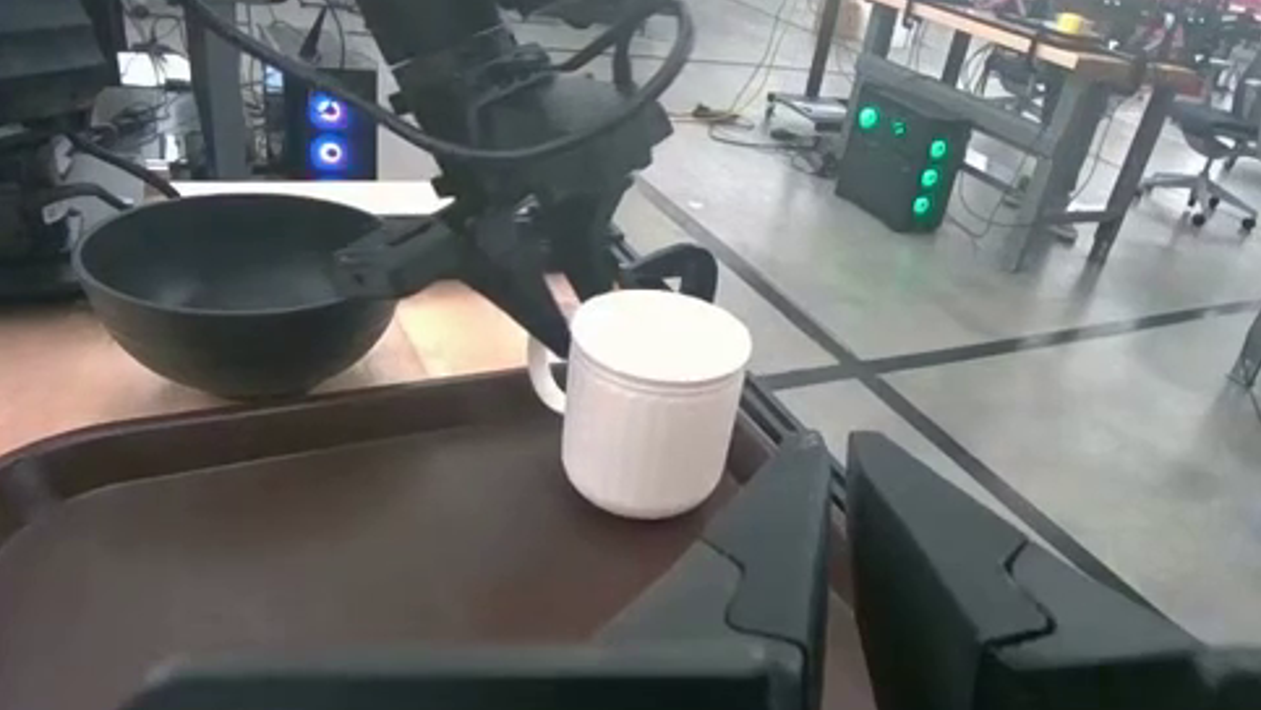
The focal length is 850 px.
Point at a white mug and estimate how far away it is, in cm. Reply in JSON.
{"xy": [664, 351], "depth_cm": 39.3}
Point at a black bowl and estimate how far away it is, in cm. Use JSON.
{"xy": [285, 340], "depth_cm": 40.1}
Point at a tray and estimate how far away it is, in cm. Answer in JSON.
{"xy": [361, 520], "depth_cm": 38.2}
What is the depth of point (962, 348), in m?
2.476
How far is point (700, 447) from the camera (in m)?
0.409
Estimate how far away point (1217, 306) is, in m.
3.229
